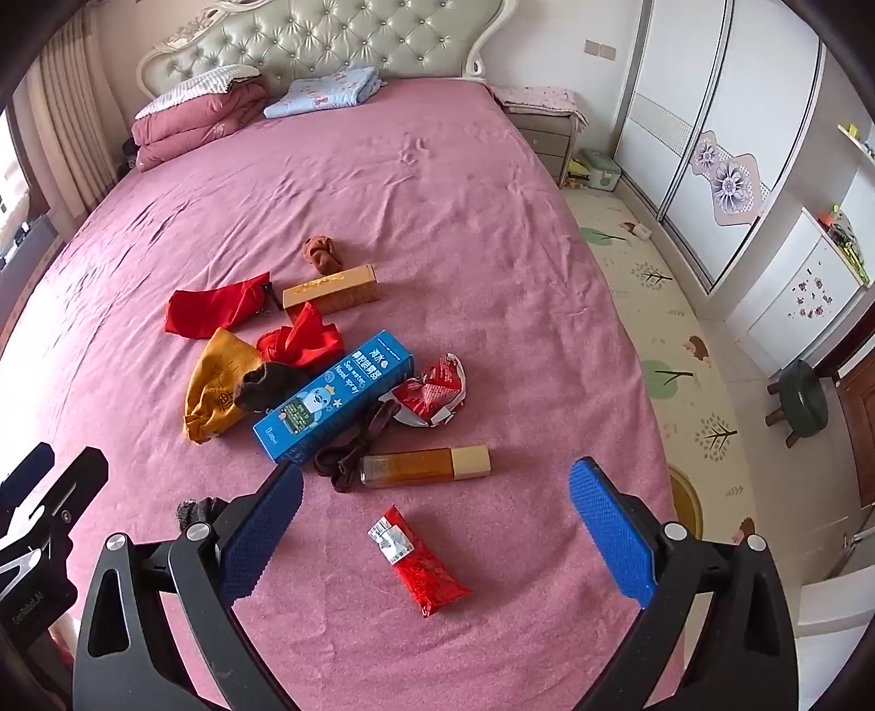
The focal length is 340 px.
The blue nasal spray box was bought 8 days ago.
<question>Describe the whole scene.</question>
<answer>A bedroom is seen from above the foot of a large bed with a pink sheet and a tufted headboard. Small items lie on the bed, including a blue nasal spray box, an amber bottle, red wrappers and several pieces of fabric. Black gripper jaws with blue pads reach in from the bottom, and there are sliding wardrobe doors and a patterned floor mat on the right.</answer>
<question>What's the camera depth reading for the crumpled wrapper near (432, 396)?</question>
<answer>approximately 13.2 inches</answer>
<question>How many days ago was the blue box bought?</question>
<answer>The blue box was bought 8 days ago.</answer>
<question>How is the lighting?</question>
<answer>Bright daylight from the left</answer>
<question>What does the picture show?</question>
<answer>It shows a gripper over a pink-covered bed scattered with small boxes, packets, cloth items and a bottle.</answer>
